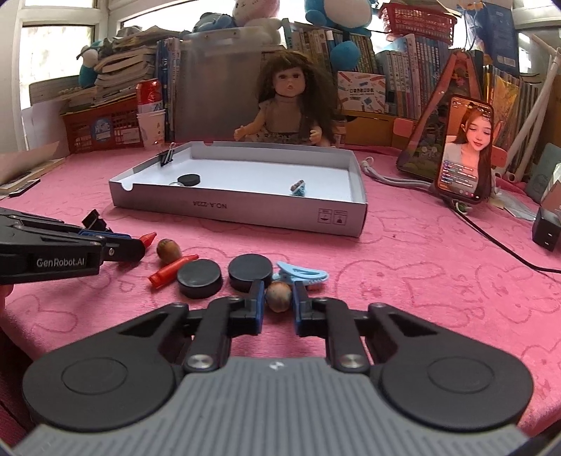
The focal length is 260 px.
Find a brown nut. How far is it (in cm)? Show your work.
Position in the image: (279, 295)
Endpoints: (276, 312), (280, 281)
Apparent size = sqrt((280 - 276)^2 + (312 - 281)^2) = 31 px
Physical size: about 2.1 cm
Depth = focal length * physical size / apparent size = 260 * 2.1 / 31 = 17.6 cm
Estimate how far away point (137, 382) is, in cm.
4.4
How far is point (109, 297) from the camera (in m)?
0.17
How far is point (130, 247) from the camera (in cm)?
18.8
